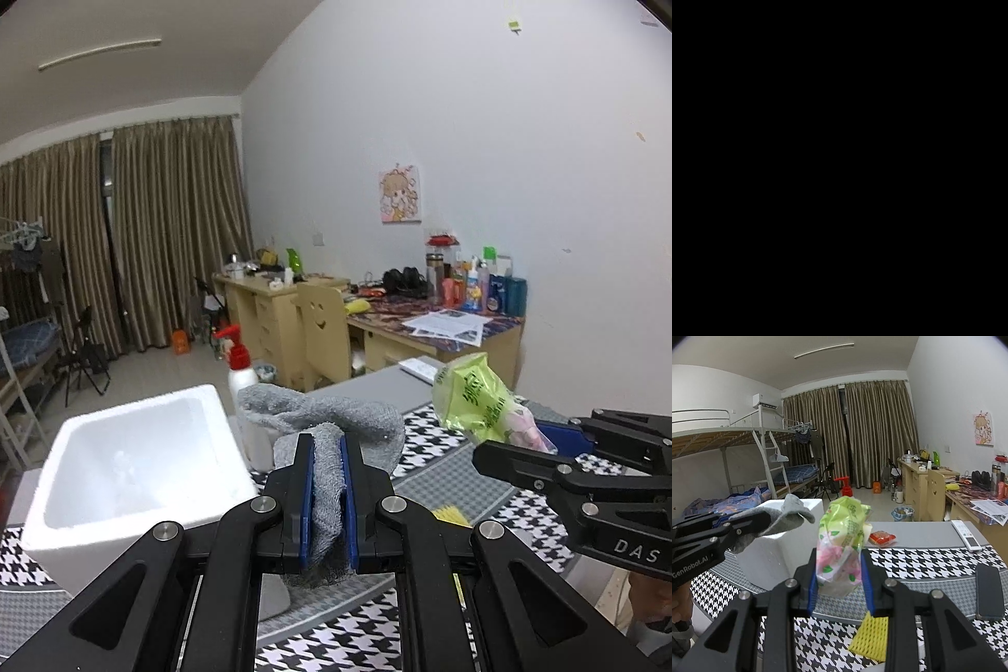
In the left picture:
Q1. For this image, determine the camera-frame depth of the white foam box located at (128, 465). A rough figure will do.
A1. Approximately 258 mm.

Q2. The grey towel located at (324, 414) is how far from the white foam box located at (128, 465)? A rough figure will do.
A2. Approximately 258 mm.

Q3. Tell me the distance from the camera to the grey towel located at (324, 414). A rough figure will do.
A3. Approximately 140 mm.

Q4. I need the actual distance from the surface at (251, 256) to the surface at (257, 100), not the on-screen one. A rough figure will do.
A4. Approximately 1949 mm.

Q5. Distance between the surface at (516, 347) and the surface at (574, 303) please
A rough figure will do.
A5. Approximately 312 mm.

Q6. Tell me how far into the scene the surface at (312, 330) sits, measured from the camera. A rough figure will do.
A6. Approximately 1420 mm.

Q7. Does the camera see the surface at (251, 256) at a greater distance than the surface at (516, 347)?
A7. Yes.

